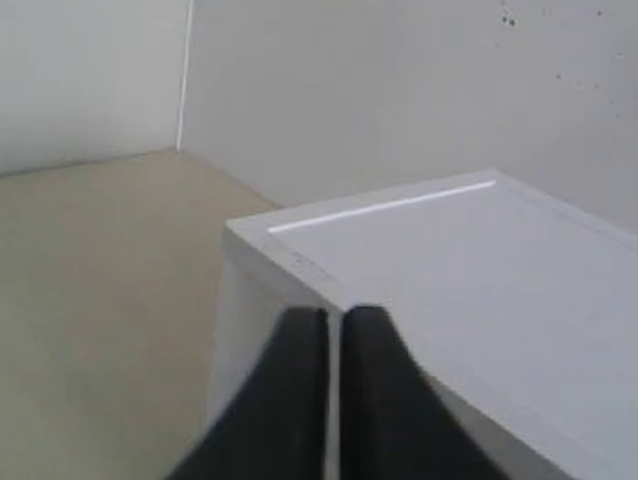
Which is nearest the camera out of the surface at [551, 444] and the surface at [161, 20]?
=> surface at [551, 444]
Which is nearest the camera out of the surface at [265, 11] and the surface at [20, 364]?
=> surface at [20, 364]
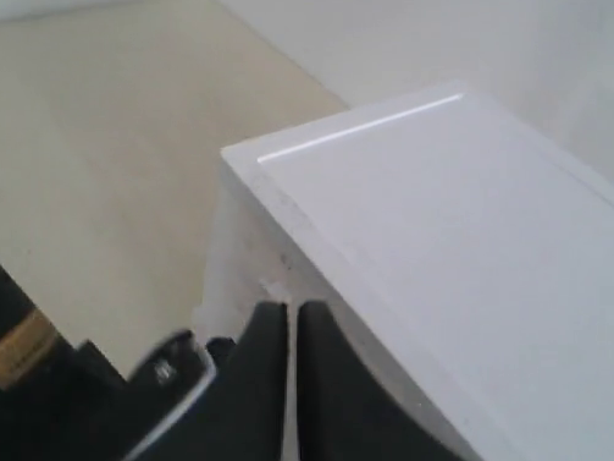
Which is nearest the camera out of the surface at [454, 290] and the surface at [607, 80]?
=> surface at [454, 290]
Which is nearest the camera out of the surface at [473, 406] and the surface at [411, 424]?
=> surface at [411, 424]
